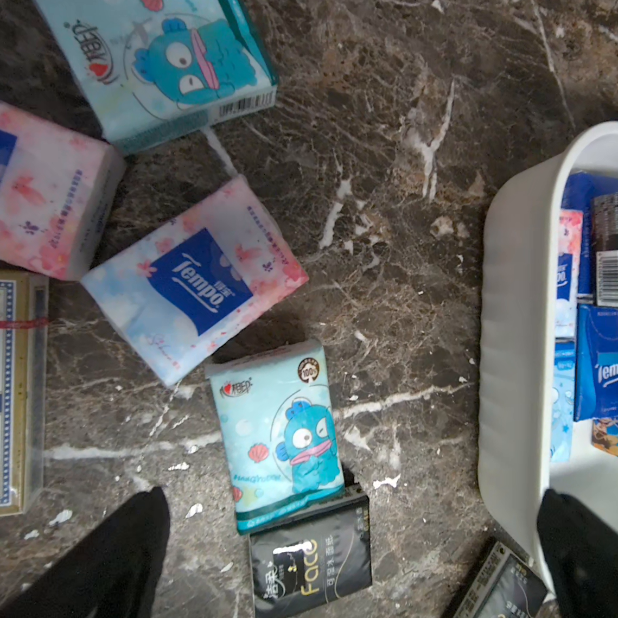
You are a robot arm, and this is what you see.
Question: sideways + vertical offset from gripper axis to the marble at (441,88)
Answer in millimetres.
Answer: right by 49 millimetres, up by 97 millimetres

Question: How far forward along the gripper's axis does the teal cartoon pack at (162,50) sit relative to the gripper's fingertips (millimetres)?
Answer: 106 millimetres

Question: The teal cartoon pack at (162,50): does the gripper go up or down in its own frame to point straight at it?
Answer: up

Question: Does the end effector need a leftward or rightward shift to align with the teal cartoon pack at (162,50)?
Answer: left

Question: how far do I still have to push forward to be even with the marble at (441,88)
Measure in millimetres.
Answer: 191 millimetres

